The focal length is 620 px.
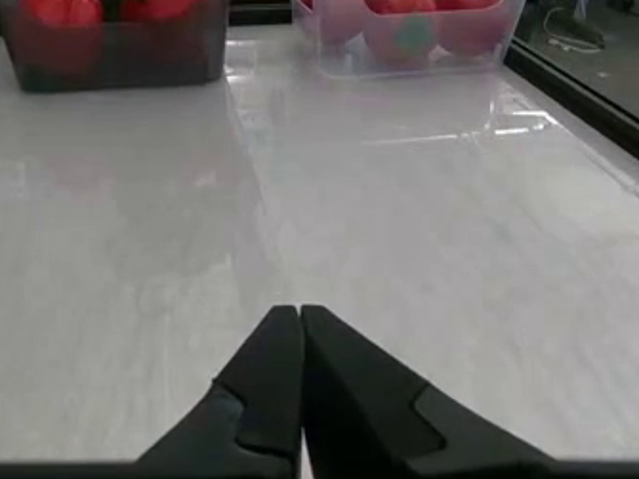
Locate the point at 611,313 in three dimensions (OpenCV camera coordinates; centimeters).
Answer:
(13.9, 3.6, 31.7)

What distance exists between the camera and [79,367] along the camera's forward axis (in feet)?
0.842

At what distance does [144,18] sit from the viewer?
1.558ft

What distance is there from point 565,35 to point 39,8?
3170 millimetres

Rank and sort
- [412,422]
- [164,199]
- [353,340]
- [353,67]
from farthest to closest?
[353,67] > [164,199] > [353,340] > [412,422]

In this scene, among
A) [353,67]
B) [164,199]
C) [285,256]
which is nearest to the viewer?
[285,256]

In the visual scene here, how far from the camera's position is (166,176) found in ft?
1.299

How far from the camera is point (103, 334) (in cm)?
27.4

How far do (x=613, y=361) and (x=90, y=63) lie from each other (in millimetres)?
422

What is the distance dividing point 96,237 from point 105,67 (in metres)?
0.218

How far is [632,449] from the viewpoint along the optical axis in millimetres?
252

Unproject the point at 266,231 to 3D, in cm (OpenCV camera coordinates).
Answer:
(-3.2, -0.4, 35.3)

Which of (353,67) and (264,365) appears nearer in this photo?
(264,365)

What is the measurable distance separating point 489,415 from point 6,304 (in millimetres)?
224

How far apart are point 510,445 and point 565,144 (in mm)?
445

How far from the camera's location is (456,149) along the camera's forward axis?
0.453 m

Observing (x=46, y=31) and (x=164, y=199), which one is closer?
(x=164, y=199)

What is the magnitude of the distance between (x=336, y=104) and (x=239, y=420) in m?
0.464

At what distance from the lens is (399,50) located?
54.1 centimetres

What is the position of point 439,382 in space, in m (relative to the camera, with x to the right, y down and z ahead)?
(0.049, 0.060, 0.270)

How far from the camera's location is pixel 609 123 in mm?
483

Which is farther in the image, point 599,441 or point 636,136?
point 636,136

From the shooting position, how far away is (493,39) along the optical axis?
22.02 inches
